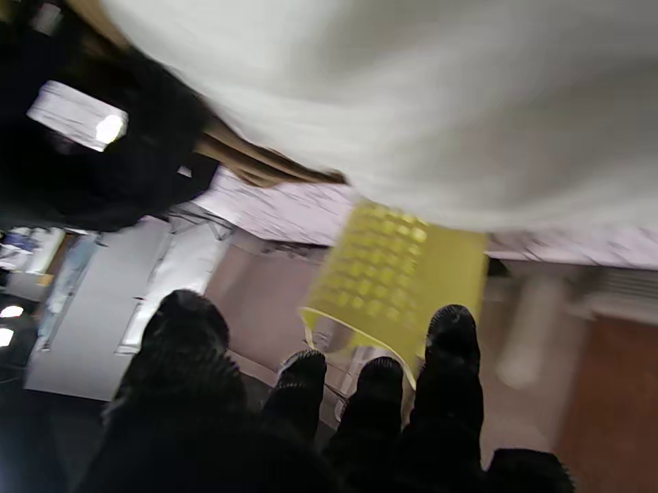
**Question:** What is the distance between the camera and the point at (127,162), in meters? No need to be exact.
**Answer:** 0.19 m

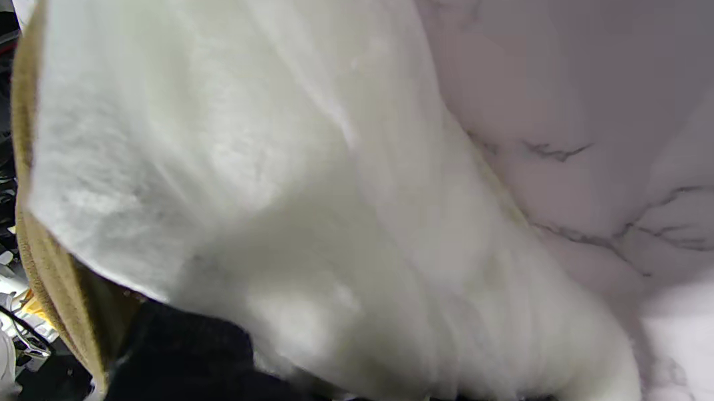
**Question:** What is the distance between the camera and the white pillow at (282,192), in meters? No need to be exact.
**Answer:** 0.07 m

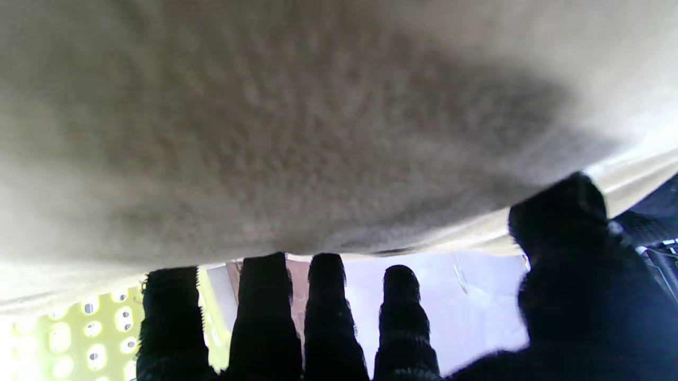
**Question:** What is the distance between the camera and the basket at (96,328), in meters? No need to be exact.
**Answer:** 0.20 m

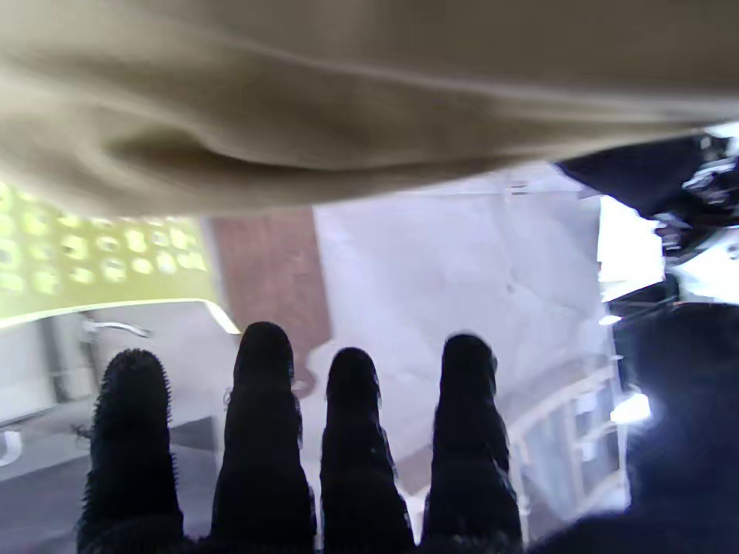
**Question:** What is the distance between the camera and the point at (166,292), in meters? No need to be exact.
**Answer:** 0.29 m

